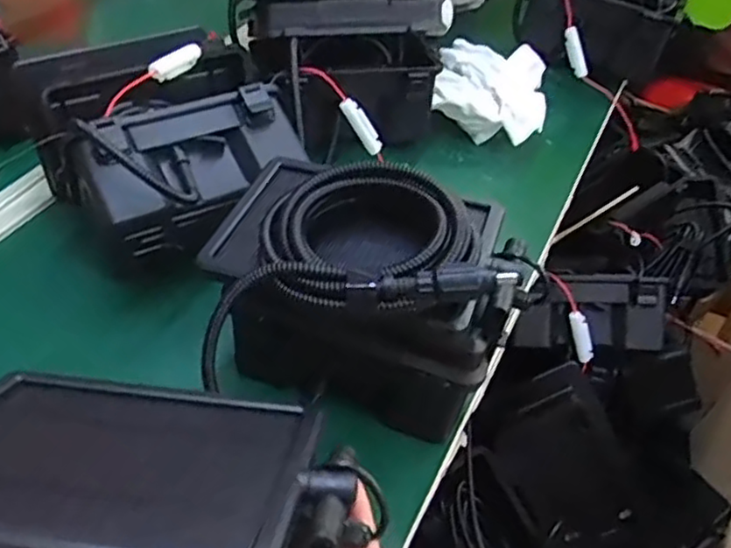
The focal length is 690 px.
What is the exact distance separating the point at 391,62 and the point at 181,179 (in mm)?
252

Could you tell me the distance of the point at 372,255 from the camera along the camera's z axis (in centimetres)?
44.1

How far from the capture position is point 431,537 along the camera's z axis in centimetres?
66.9

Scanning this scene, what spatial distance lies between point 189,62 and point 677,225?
0.638 m

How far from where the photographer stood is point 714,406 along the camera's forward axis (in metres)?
0.916

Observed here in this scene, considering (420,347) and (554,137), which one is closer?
(420,347)

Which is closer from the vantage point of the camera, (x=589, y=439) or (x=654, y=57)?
(x=589, y=439)

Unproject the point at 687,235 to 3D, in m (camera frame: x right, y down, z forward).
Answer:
(0.398, -0.047, 0.855)

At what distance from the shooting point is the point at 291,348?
46.2 cm

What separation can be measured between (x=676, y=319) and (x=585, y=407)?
10.33 inches

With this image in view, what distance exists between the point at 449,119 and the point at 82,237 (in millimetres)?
370

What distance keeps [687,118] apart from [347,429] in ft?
2.747

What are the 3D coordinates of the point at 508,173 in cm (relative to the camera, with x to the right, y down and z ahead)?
(14.6, -10.3, 70.9)

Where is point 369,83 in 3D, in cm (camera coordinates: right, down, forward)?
(0.3, -17.3, 62.7)

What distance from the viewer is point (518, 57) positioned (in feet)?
2.597

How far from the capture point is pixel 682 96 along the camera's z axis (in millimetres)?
1244

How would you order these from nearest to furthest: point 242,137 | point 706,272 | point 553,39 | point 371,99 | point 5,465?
point 5,465 → point 242,137 → point 371,99 → point 553,39 → point 706,272

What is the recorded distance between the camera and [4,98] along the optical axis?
0.616m

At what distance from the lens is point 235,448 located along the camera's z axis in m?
0.310

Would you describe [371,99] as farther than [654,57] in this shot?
No

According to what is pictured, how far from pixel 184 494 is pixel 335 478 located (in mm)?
62

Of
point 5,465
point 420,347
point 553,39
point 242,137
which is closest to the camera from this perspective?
point 5,465

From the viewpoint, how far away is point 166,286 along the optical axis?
0.553 meters
